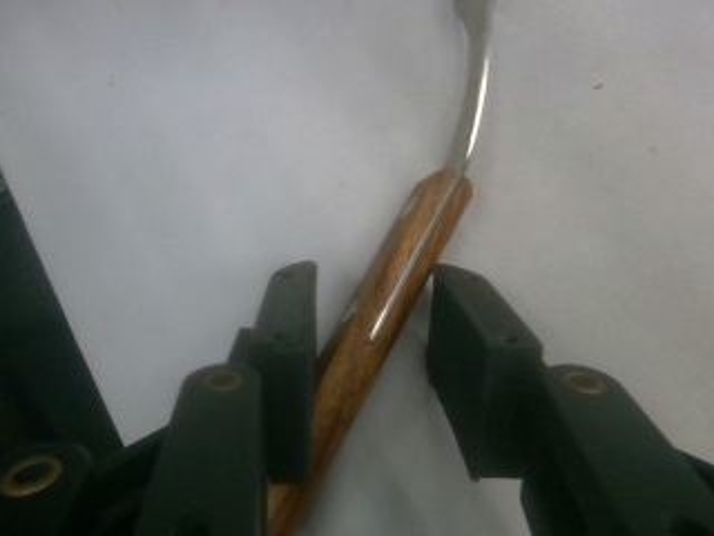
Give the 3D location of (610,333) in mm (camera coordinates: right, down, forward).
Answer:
(57, 15, 112)

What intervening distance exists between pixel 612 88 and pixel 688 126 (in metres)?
0.020

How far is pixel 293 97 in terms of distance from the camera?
12.2cm

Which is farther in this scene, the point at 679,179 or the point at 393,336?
the point at 679,179

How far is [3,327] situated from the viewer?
0.228 meters

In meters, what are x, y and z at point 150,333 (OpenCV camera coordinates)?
(-0.048, 0.015, 0.110)

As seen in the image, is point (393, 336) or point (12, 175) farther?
point (12, 175)

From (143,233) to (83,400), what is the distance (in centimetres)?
14.1

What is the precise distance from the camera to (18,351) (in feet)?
0.728

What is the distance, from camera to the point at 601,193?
4.67 inches

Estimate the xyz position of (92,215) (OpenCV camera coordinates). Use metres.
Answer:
(-0.065, -0.013, 0.115)

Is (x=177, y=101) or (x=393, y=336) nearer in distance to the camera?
(x=393, y=336)

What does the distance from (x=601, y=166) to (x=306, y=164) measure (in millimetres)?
71

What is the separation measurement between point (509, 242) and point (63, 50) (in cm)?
12.5

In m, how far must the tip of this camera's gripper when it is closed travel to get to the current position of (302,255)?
0.019

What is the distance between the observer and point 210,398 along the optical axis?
63 millimetres

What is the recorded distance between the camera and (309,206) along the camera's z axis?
4.59 inches

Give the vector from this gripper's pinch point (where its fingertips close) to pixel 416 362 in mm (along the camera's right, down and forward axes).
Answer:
(11, 13, -2)

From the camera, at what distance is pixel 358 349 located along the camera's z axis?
0.323 ft

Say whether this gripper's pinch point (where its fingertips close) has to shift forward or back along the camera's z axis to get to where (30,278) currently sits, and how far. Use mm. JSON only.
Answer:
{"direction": "forward", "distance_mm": 128}

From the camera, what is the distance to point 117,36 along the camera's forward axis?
0.408 ft

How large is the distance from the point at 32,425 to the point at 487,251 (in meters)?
0.203

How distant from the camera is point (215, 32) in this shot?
125 millimetres

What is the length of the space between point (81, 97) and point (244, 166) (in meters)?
0.048

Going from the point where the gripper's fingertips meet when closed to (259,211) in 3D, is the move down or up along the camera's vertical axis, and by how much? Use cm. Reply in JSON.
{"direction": "up", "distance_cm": 2.2}
